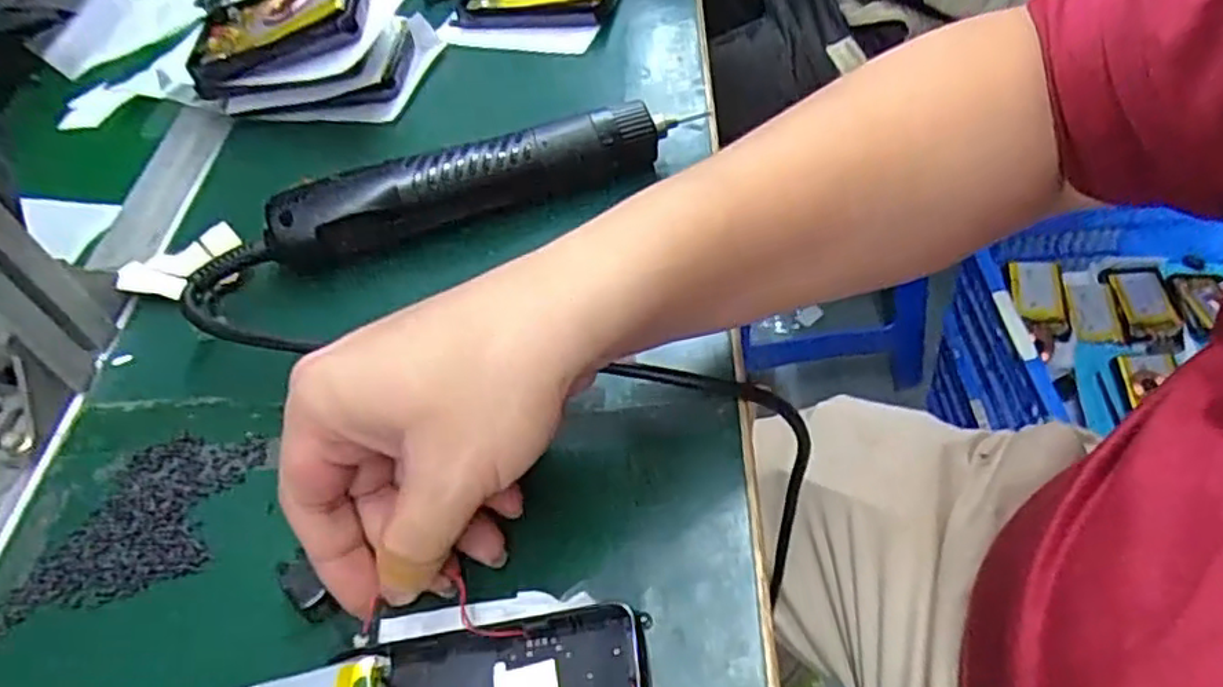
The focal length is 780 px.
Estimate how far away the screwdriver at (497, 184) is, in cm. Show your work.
Edges: (264, 243), (681, 122)
Real size across the view ≈ 22.3 cm
Size in the image = sqrt((681 - 264)^2 + (243 - 122)^2) = 434 px
Depth = focal length * real size / size in the image = 780 * 22.3 / 434 = 40.1 cm
